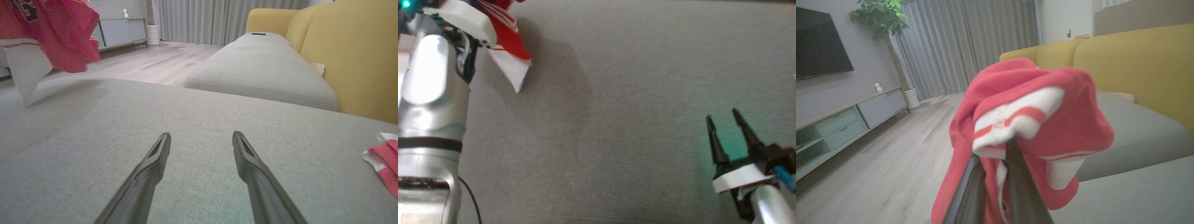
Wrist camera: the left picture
### How far from the camera would you say the surface at (134,57) is?
a. 2346 mm
b. 5102 mm
a. 2346 mm

### For this image, is the camera closer to the surface at (316,92) or not, when compared with the surface at (103,137)?
a. Yes
b. No
b. No

### Give me the direct distance from the surface at (351,31) to the surface at (134,57).
a. 4657 mm
b. 2482 mm
c. 1323 mm
b. 2482 mm

### Find the depth of the surface at (84,173).
a. 170 mm
b. 372 mm
c. 78 mm
d. 815 mm
a. 170 mm

### distance camera the surface at (168,70)
a. 1050 mm
b. 1821 mm
b. 1821 mm

